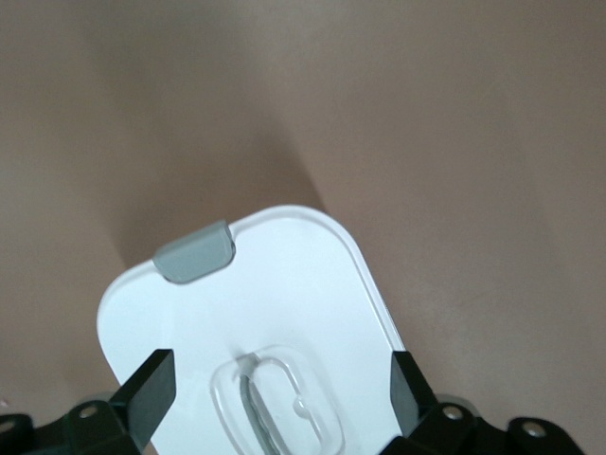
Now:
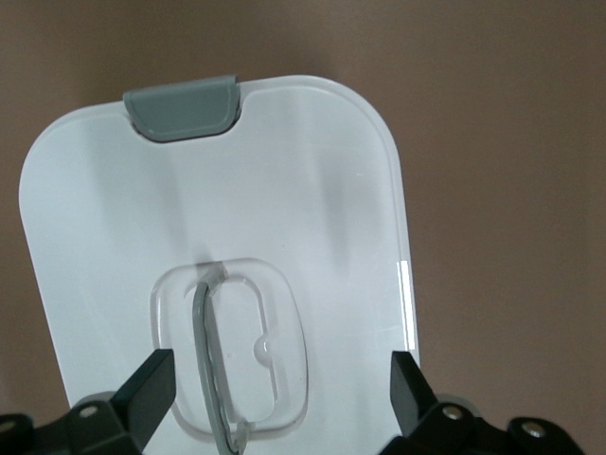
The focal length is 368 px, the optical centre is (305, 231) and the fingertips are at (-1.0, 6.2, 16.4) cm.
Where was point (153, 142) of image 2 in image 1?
[181, 285]
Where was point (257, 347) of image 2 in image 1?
[295, 406]
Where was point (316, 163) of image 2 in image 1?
[299, 268]
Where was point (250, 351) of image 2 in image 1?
[291, 410]
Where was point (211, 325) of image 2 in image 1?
[257, 400]
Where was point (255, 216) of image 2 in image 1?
[266, 315]
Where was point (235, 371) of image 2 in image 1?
[285, 427]
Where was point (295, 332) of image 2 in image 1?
[320, 387]
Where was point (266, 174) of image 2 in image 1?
[266, 285]
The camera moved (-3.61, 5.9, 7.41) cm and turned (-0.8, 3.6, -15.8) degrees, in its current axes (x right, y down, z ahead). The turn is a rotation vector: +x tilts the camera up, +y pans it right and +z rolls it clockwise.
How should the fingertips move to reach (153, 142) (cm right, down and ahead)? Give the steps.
Match in image 1: (181, 285)
Lens distortion: small
Corrected for the turn = (181, 285) rotated by (0.8, -3.6, 15.8) degrees = (145, 241)
Shift in y = 241 - 142 = 99 px
Pixels from centre = 241 - 231 = 10 px
Depth = (focal length · move down - pixels from centre · move ahead) / shift = (368 · 5.9 - 10 · 7.41) / 99 = (2171.2 - 74.1) / 99 = 2097.1 / 99 = 21.2 cm
Right of the camera = (x - centre x) · depth / focal length = (153 - 305) · 21.2 / 368 = -8.8 cm
Down from the camera = (y - centre y) · depth / focal length = (142 - 231) · 21.2 / 368 = -5.1 cm
From the fingertips = (right, down, depth) - fingertips = (-8.8, -5.1, 21.2) - (-1.0, 6.2, 16.4) = (-7.8, -11.3, 4.8) cm
Would closing now pinch that exact spot? no
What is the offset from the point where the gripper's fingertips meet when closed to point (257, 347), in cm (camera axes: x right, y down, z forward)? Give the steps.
Match in image 1: (295, 406)
Lens distortion: small
Corrected for the turn = (295, 406) rotated by (0.8, -3.6, 15.8) degrees = (225, 389)
Shift in y = 389 - 347 = 42 px
Pixels from centre = 389 - 231 = 158 px
Depth = (focal length · move down - pixels from centre · move ahead) / shift = (368 · 5.9 - 158 · 7.41) / 42 = (2171.2 - 1170.78) / 42 = 1000.42 / 42 = 23.8 cm
Right of the camera = (x - centre x) · depth / focal length = (257 - 305) · 23.8 / 368 = -3.1 cm
Down from the camera = (y - centre y) · depth / focal length = (347 - 231) · 23.8 / 368 = 7.5 cm
From the fingertips = (right, down, depth) - fingertips = (-3.1, 7.5, 23.8) - (-1.0, 6.2, 16.4) = (-2.1, 1.3, 7.4) cm
Would closing now pinch that exact spot? no
